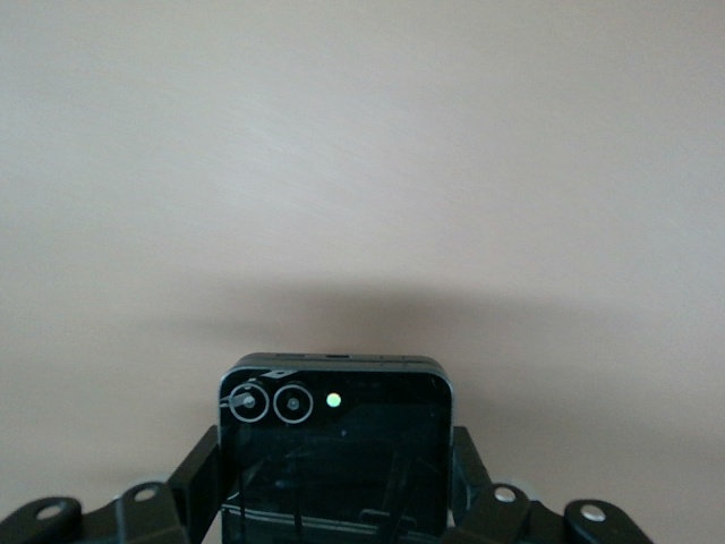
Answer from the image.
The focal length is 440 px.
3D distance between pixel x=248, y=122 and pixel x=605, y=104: 6.8 in.
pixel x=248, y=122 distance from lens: 8.2 in.
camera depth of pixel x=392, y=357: 5.6 in.
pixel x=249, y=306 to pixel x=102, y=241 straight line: 3.1 in.
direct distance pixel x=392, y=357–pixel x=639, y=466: 7.1 in.
